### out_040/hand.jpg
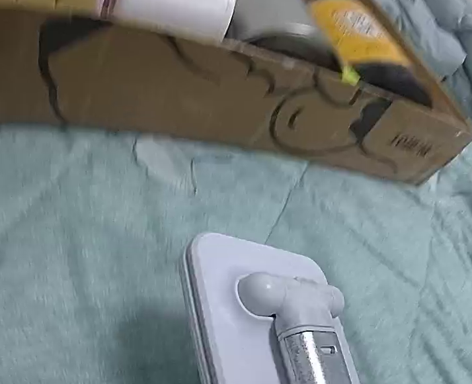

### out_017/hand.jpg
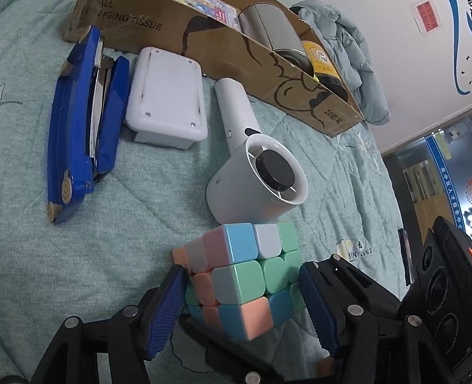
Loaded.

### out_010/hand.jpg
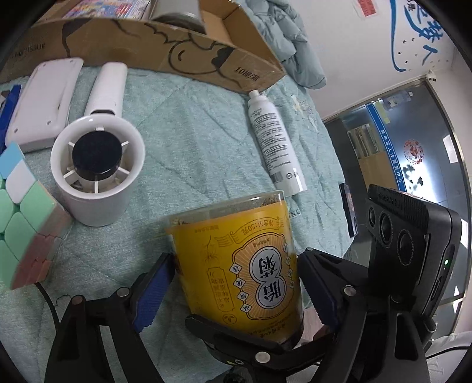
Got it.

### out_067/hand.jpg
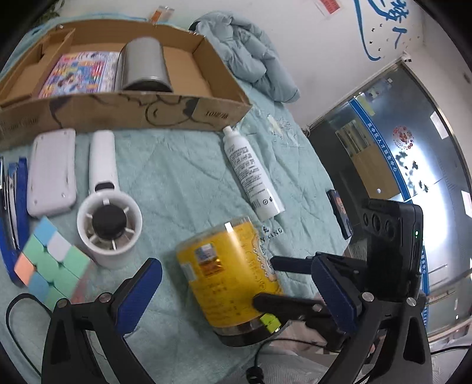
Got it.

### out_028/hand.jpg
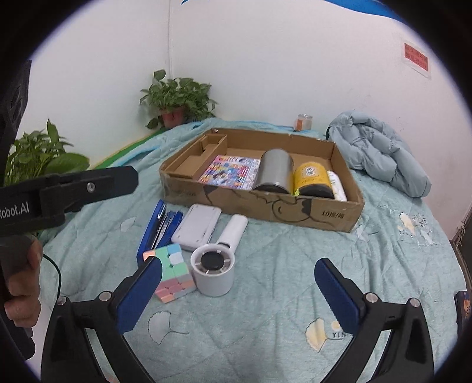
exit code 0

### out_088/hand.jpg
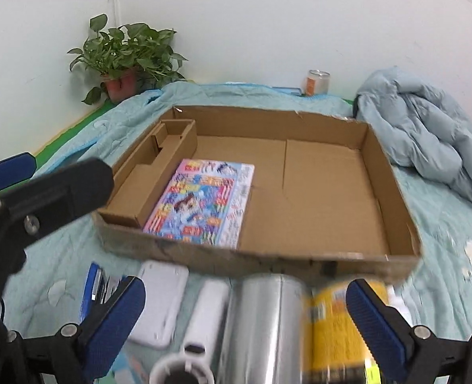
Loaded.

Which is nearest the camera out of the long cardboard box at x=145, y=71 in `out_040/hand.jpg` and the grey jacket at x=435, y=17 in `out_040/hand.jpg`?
the long cardboard box
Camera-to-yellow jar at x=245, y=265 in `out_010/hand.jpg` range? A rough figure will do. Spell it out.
four inches
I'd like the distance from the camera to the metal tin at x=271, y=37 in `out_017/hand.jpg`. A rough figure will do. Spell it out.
nine inches
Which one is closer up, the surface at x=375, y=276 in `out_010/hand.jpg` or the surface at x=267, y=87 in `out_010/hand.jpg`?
the surface at x=375, y=276 in `out_010/hand.jpg`
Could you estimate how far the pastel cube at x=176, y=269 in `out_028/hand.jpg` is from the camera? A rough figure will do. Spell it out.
nine inches
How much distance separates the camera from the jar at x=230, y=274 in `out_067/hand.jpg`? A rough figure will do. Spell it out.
six inches
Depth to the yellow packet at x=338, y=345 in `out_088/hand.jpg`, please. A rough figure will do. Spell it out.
seven inches
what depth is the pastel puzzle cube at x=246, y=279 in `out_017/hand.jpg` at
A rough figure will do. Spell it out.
four inches
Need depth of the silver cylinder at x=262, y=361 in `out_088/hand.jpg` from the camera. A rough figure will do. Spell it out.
six inches
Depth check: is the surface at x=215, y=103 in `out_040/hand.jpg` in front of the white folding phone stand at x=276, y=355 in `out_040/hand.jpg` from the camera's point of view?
nope
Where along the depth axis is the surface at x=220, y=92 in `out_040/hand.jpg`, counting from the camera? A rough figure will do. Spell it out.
nine inches
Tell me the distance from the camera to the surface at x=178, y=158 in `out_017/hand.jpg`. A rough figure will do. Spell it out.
seven inches
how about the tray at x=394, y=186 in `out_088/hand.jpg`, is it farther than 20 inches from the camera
nope
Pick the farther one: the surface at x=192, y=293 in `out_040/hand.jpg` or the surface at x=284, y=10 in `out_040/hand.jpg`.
the surface at x=284, y=10 in `out_040/hand.jpg`
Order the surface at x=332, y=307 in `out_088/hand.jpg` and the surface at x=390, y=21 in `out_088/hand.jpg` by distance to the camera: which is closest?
the surface at x=332, y=307 in `out_088/hand.jpg`
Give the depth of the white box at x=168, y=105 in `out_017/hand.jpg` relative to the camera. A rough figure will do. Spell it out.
six inches
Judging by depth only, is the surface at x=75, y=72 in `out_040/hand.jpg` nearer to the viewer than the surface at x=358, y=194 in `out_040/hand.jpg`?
yep
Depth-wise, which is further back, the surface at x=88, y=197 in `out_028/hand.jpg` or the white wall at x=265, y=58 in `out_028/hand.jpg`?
the white wall at x=265, y=58 in `out_028/hand.jpg`
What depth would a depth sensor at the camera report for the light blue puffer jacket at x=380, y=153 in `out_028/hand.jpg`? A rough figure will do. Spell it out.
nineteen inches
